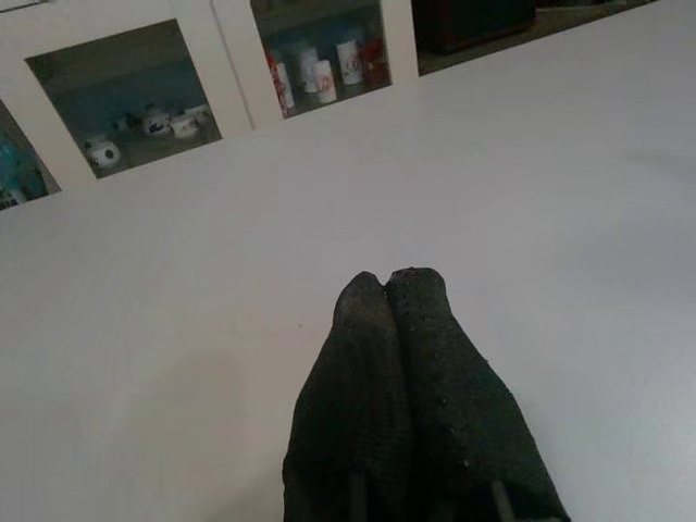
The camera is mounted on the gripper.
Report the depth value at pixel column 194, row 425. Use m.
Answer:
0.175 metres or so.
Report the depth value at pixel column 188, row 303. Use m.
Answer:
0.242 metres or so.
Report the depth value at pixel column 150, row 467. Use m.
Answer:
0.164 metres or so.
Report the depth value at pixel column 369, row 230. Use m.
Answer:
0.264 metres or so.
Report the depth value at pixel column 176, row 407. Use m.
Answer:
0.184 metres or so.
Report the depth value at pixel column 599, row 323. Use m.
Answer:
0.176 metres or so.
